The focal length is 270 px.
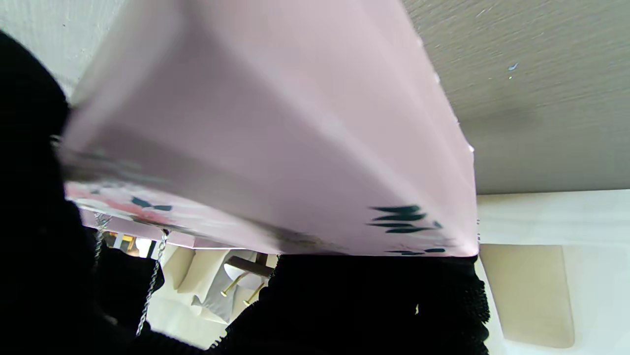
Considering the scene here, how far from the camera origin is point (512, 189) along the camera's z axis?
0.352 m

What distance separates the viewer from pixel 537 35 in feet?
0.450

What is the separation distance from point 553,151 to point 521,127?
58 millimetres

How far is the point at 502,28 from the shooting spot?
13.8 cm

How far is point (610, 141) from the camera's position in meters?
0.208

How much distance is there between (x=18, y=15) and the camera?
205mm

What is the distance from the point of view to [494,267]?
33.8cm

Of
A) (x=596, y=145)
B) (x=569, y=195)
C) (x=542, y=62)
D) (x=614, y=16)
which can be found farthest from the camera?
(x=569, y=195)

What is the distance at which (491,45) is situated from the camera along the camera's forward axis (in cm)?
14.9

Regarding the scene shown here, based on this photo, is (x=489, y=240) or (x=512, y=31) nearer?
(x=512, y=31)

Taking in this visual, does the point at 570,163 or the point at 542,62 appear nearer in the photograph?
the point at 542,62

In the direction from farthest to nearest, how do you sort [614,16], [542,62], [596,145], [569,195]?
[569,195]
[596,145]
[542,62]
[614,16]

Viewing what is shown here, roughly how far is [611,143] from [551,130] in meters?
0.050

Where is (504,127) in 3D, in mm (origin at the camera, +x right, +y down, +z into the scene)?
(164, -51, 223)

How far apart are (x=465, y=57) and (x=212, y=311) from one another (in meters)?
0.659

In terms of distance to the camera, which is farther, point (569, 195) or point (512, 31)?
point (569, 195)

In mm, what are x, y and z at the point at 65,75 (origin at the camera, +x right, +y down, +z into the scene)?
(-267, -124, 292)

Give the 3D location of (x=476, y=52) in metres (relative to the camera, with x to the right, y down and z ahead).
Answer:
(0.098, -0.079, 0.156)

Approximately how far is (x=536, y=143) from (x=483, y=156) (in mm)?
48

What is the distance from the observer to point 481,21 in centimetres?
13.6

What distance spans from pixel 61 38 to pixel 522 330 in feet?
1.789

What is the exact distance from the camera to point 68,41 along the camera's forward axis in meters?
0.228

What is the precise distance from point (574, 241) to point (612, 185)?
0.071 meters
